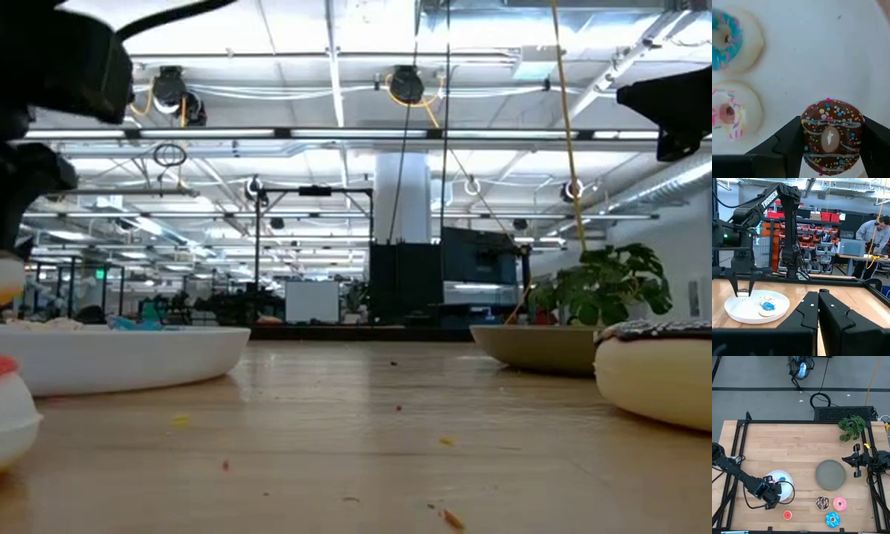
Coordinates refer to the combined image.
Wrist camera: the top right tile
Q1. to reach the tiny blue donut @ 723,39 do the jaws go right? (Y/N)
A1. N

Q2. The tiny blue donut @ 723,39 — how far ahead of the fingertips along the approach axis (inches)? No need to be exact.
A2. I'd say 1 in.

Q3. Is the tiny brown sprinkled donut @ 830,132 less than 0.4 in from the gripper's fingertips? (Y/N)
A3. N

